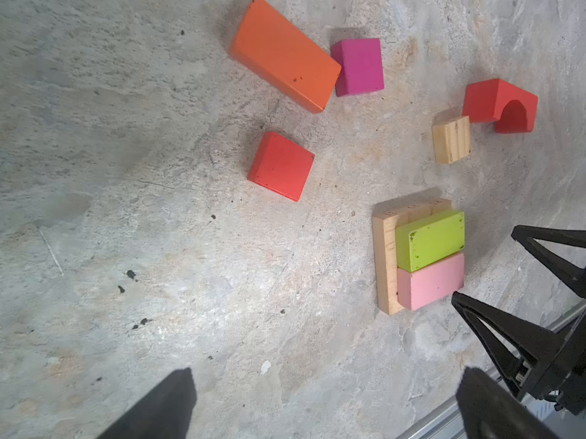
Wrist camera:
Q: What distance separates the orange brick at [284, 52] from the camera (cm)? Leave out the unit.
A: 16.7
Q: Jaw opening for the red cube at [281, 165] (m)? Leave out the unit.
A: 0.033
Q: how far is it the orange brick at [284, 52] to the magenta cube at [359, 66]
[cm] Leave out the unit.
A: 5.1
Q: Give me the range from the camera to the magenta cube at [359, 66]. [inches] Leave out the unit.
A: 7.6
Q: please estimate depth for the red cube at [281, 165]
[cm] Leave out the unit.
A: 17.7
